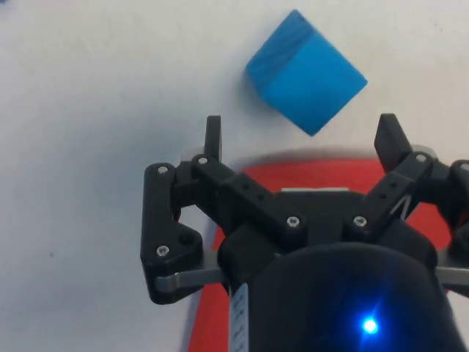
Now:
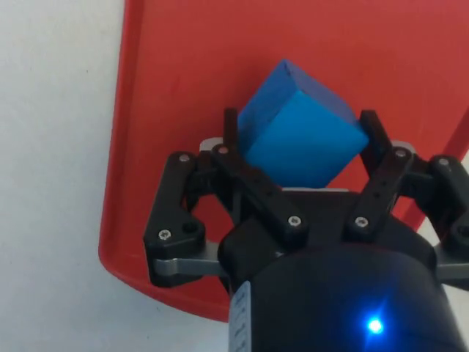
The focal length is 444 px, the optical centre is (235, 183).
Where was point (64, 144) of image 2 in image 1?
[143, 342]
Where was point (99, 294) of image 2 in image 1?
out of view
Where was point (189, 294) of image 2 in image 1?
out of view
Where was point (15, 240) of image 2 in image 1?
out of view
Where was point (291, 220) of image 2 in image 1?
moved
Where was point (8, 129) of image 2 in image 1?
[100, 341]
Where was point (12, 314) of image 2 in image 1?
out of view
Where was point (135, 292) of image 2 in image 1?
out of view
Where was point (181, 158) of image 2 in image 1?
moved
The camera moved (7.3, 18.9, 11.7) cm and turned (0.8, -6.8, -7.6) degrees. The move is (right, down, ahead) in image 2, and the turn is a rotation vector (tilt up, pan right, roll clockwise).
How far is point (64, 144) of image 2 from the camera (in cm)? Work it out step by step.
Same point in image 1: (143, 342)
Lens distortion: small
Without the rotation = (143, 342) rotated by (-0.8, 6.8, 7.6) degrees = (176, 336)
Shift in y = 336 − 144 = 192 px
Pixels from centre = 336 − 183 = 153 px
Depth = (focal length × move down − pixels from centre × move ahead) / shift = (444 × 18.9 − 153 × 11.7) / 192 = (8391.6 − 1790.1) / 192 = 6601.5 / 192 = 34.4 cm
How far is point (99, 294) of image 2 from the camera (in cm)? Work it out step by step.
Same point in image 1: out of view, so can't triangulate
Estimated depth ≈ 44.3 cm
